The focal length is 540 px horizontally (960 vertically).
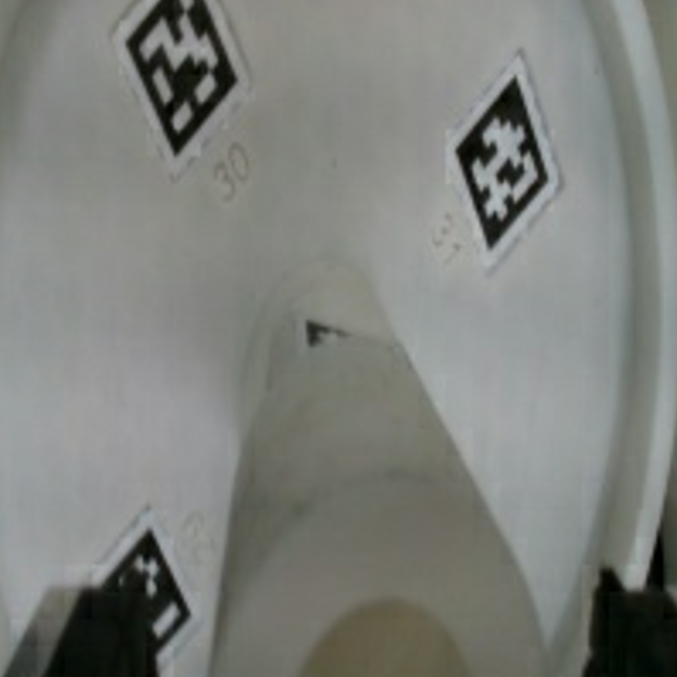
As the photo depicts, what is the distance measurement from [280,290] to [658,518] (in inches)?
4.77

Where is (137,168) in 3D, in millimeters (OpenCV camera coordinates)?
(-54, -26, 146)

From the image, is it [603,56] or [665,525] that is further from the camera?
[665,525]

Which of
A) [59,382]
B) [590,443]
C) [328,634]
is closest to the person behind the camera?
[328,634]

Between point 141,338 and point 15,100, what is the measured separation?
0.05m

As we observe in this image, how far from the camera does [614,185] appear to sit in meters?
0.16

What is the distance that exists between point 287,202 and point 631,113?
9.9 cm

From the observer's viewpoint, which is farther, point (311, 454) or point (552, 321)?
point (552, 321)

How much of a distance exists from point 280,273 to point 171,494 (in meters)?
0.05

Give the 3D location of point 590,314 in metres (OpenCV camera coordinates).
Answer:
(0.078, -0.004, 0.167)

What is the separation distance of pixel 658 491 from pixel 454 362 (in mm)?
66

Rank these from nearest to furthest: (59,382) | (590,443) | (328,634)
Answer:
(328,634), (59,382), (590,443)

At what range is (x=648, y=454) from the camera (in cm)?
16.4

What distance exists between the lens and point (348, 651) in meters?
0.08

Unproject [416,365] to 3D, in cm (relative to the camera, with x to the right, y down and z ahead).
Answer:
(2.4, 0.5, 16.2)

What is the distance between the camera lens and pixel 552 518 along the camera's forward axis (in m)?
0.17

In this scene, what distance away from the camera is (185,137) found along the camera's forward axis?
0.15 m

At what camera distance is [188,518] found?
160 millimetres

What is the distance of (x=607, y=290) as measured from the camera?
6.56 inches

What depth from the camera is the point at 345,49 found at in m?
0.15

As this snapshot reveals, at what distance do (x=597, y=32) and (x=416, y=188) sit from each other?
0.186 ft

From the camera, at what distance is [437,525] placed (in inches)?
2.52
